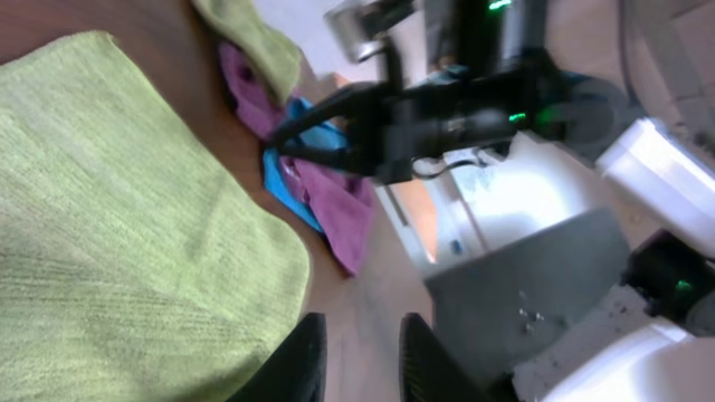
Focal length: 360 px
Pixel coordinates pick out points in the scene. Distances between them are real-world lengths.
Input: How far is it from point 196,230 over to point 38,160?
Output: It's about 11.3 centimeters.
Input: Which is nearest the camera out of point 265,258 and point 277,42?
Output: Point 265,258 is in front.
Input: Determine the additional camera distance of point 196,230 over point 38,160.
Output: Depth difference is 9.1 centimeters.
Input: Which one is more in the foreground, point 44,236 or point 212,194?
Output: It looks like point 44,236 is nearer.
Input: I'm wondering how far point 85,36 is from point 212,194.
Output: Close to 15.5 centimeters.
Input: Find the depth of point 85,36.
Output: 27.8 centimeters from the camera.
